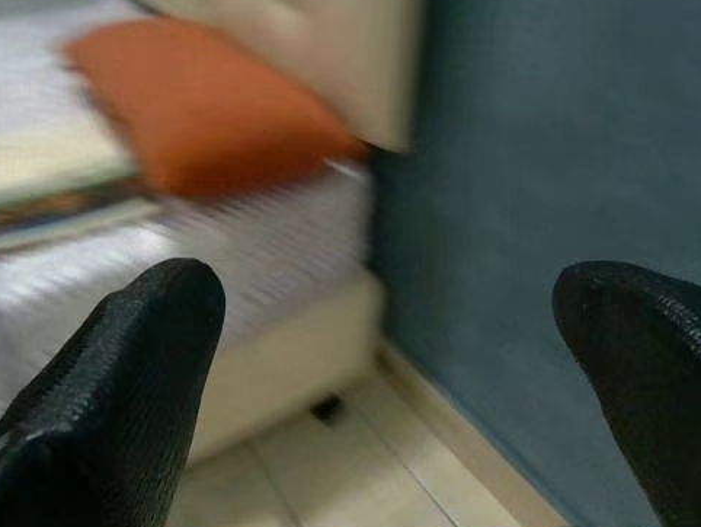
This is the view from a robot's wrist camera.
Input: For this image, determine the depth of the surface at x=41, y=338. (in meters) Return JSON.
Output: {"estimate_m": 0.614}
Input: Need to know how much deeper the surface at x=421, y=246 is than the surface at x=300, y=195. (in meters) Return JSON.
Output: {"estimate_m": 0.131}
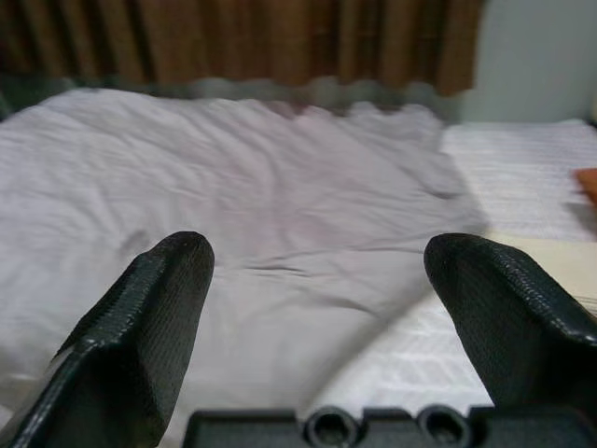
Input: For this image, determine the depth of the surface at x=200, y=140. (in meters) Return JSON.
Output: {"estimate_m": 0.974}
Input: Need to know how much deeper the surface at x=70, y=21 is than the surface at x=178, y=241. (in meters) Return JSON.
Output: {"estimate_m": 1.024}
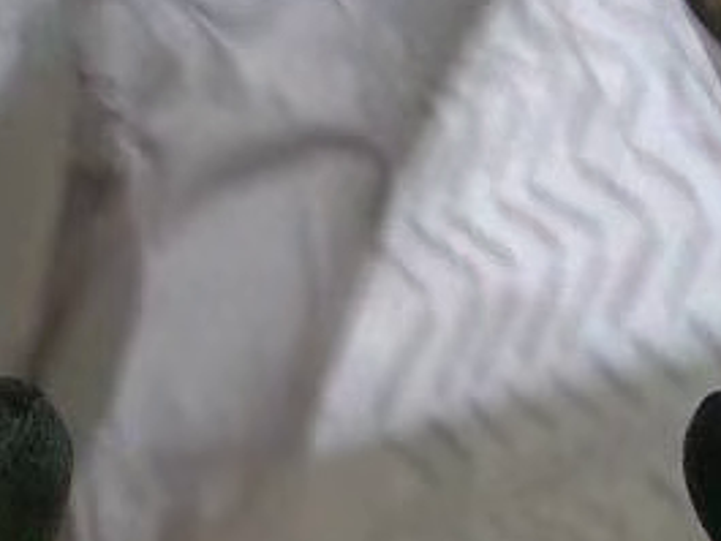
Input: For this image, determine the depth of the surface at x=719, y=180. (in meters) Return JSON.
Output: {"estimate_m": 0.393}
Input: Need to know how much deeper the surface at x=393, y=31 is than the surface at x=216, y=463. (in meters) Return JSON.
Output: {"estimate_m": 0.073}
